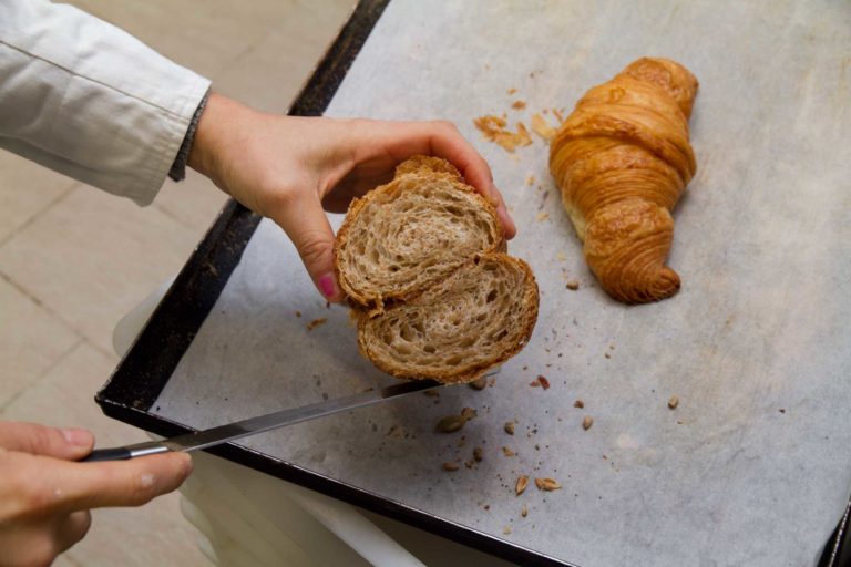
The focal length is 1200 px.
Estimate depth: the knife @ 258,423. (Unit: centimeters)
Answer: 66cm.
